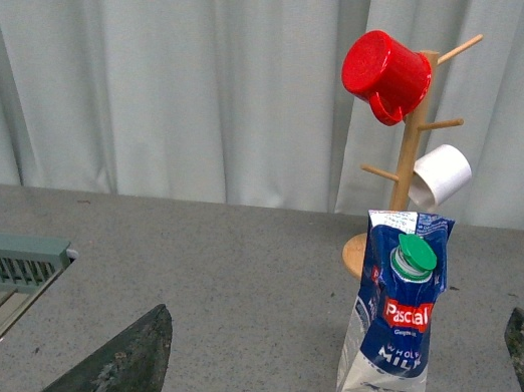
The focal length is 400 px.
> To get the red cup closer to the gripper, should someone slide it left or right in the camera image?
Left
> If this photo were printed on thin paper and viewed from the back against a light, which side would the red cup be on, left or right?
Left
